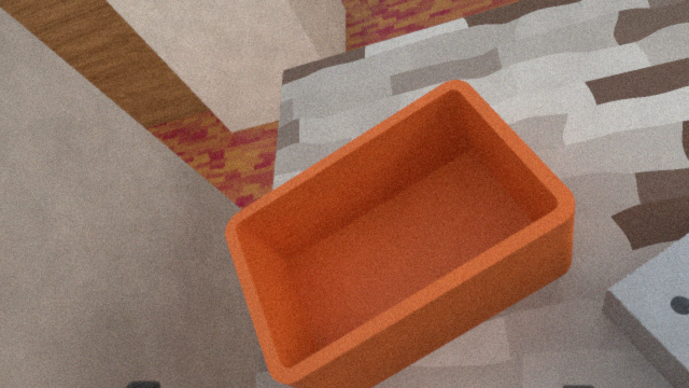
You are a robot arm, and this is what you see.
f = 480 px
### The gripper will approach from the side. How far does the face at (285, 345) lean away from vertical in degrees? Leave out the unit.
0

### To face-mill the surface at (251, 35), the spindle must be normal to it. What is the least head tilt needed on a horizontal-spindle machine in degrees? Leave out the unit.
0

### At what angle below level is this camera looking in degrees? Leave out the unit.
54

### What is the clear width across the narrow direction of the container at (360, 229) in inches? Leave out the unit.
4

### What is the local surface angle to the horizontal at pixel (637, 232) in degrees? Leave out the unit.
0

